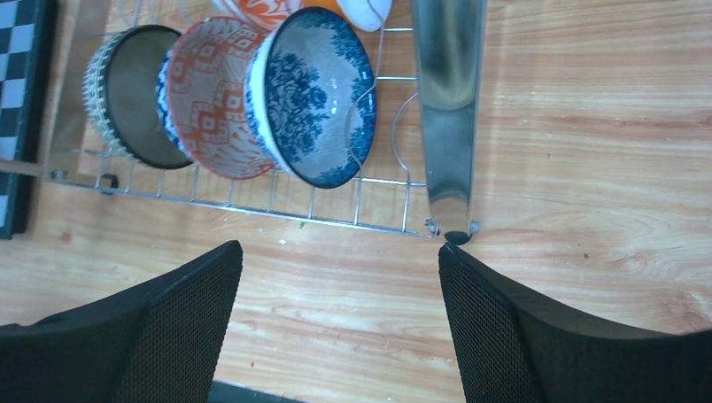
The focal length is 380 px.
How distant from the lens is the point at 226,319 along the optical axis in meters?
0.13

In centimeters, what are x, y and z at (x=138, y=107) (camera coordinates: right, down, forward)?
(-17.2, -7.4, 29.9)

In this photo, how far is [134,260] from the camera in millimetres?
402

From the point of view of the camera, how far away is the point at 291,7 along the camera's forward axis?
339mm

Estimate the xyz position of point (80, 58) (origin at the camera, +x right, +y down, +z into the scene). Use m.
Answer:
(-0.270, -0.140, 0.367)

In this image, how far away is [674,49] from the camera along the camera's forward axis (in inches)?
11.31

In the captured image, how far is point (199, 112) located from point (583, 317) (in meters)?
0.30

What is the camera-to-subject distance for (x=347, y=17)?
0.26m

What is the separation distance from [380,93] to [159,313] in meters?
0.30

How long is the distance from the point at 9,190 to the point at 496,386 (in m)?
0.56

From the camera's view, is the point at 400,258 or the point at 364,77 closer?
the point at 364,77

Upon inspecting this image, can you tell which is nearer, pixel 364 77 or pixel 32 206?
pixel 364 77

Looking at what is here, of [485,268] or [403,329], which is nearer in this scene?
[485,268]

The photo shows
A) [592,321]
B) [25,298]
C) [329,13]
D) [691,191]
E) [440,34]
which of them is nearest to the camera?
[592,321]

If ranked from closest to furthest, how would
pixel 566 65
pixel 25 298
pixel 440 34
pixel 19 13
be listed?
1. pixel 440 34
2. pixel 566 65
3. pixel 25 298
4. pixel 19 13

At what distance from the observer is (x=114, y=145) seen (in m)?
0.28

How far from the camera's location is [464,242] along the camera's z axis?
30.2 cm

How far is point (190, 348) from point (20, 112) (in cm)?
51.7

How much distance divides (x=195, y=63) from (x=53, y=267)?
321mm

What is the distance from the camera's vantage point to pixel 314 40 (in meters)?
0.27

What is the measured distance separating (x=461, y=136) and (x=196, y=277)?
100mm

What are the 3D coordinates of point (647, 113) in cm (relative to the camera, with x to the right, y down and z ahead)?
(22.2, -6.7, 28.7)

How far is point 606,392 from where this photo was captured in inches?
2.17
